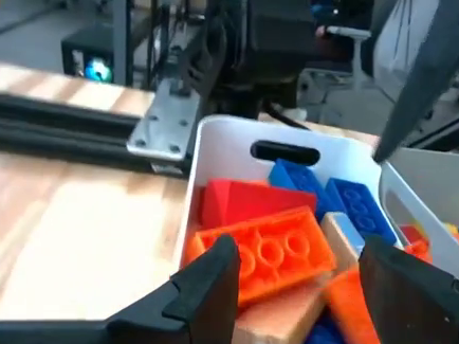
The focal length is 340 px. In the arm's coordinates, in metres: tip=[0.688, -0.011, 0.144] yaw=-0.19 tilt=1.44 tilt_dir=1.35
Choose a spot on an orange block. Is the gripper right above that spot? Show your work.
Orange block: at (286, 252)
Going straight down, the gripper lands at: (270, 339)
Error right in the image ≈ 0.003 m
Error up in the image ≈ 0.035 m
Image right, in the arm's axes = (cos(yaw), sin(yaw)) = (cos(-0.19), sin(-0.19)) = (0.982, -0.189)
Image up, in the arm's axes = (-sin(yaw), cos(yaw)) = (0.189, 0.982)
Move = error right × image right + error up × image up = 0.003 × (0.982, -0.189) + 0.035 × (0.189, 0.982) = (0.010, 0.034) m
Target = tip + move = (0.688, -0.011) + (0.010, 0.034) = (0.698, 0.023) m
Distance to move = √(0.010² + 0.034²) = 0.035 m
Lined up (within 0.02 m)? 0.035 ≥ 0.02, so no
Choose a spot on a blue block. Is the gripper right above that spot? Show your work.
Blue block: at (349, 194)
Going straight down, the gripper lands at: (270, 339)
Error right in the image ≈ 0.055 m
Error up in the image ≈ 0.126 m
Image right, in the arm's axes = (cos(yaw), sin(yaw)) = (cos(-0.19), sin(-0.19)) = (0.982, -0.189)
Image up, in the arm's axes = (-sin(yaw), cos(yaw)) = (0.189, 0.982)
Move = error right × image right + error up × image up = 0.055 × (0.982, -0.189) + 0.126 × (0.189, 0.982) = (0.078, 0.113) m
Target = tip + move = (0.688, -0.011) + (0.078, 0.113) = (0.766, 0.102) m
Distance to move = √(0.078² + 0.113²) = 0.137 m
Lined up (within 0.02 m)? 0.137 ≥ 0.02, so no
